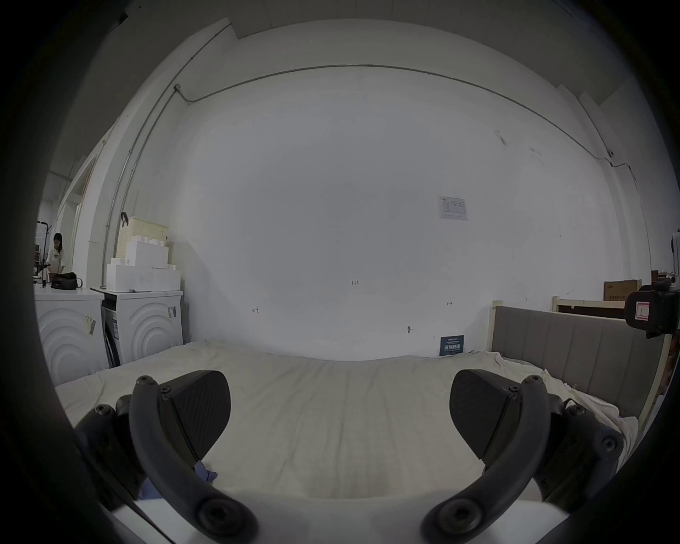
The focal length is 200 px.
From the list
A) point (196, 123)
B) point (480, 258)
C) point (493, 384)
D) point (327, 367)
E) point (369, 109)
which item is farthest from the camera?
point (196, 123)

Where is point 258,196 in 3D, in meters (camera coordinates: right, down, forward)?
(-0.575, -0.534, 1.275)

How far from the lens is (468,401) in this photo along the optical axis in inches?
2.45

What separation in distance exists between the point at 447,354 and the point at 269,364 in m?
1.081

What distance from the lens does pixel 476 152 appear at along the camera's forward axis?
117.5 cm

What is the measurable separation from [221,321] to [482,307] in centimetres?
180.4

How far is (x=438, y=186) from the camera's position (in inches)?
46.79

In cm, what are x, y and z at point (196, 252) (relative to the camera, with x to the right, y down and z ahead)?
(-111.4, -15.3, 128.6)

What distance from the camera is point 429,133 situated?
3.982ft

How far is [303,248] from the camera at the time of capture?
1.228m

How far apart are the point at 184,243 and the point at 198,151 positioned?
932 mm

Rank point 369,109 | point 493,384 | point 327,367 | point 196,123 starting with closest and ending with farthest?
point 493,384 → point 327,367 → point 369,109 → point 196,123

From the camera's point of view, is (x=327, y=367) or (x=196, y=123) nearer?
(x=327, y=367)

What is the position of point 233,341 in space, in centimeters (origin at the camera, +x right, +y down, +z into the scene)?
(-74.1, 48.1, 121.4)

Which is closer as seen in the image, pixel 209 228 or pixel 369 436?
pixel 369 436

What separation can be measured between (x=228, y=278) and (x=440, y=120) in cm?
205.9

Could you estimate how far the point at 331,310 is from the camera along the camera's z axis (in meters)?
1.188

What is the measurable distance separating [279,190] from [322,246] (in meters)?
0.512

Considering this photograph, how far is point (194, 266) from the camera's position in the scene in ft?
4.198

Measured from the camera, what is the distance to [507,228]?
1130 millimetres

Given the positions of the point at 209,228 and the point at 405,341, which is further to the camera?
the point at 209,228

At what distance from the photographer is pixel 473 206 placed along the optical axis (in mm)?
1163

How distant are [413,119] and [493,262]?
1.260 meters
